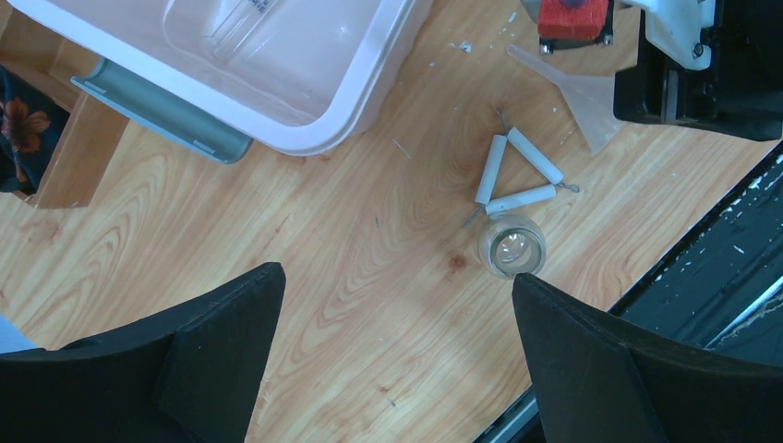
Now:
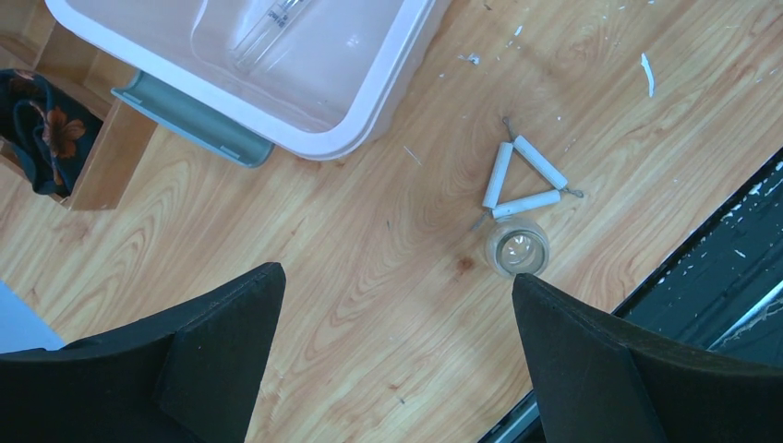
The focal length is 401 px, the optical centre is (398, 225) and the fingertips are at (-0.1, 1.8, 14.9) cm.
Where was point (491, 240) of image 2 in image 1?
[485, 238]
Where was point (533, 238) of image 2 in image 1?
[528, 236]
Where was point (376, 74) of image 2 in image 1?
[360, 61]
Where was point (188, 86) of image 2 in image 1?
[155, 74]
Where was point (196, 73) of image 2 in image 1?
[167, 62]
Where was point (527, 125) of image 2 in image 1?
[521, 116]
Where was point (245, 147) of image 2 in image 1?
[221, 141]
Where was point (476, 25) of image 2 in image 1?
[468, 11]
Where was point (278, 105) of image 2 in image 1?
[258, 96]
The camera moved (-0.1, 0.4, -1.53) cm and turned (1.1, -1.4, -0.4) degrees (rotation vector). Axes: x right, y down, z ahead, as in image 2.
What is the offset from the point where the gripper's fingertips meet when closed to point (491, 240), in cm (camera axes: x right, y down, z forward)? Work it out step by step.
In image 1: (485, 238)
Lens distortion: small
Corrected for the turn = (485, 238) rotated by (-1.1, 1.4, 0.4) degrees = (495, 246)
Shift in y = 246 − 240 = 6 px, too small to triangulate
Estimated depth ≈ 28.4 cm
Right of the camera = (x − centre x) × depth / focal length = (491 − 398) × 28.4 / 401 = 6.6 cm
Down from the camera = (y − centre y) × depth / focal length = (240 − 225) × 28.4 / 401 = 1.1 cm
From the fingertips = (right, down, depth) − fingertips = (6.6, 1.1, 28.4) − (-0.1, 1.8, 14.9) = (6.7, -0.7, 13.5) cm
Between the fingers? no
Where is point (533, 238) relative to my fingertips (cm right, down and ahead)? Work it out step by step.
In image 1: (528, 236)
Lens distortion: small
Corrected for the turn = (528, 236) rotated by (-1.1, 1.4, 0.4) degrees = (539, 245)
Shift in y = 245 − 238 = 7 px, too small to triangulate
Estimated depth ≈ 25.7 cm
Right of the camera = (x − centre x) × depth / focal length = (533 − 398) × 25.7 / 401 = 8.7 cm
Down from the camera = (y − centre y) × depth / focal length = (238 − 225) × 25.7 / 401 = 0.8 cm
From the fingertips = (right, down, depth) − fingertips = (8.7, 0.8, 25.7) − (-0.1, 1.8, 14.9) = (8.8, -1.0, 10.8) cm
Between the fingers? no
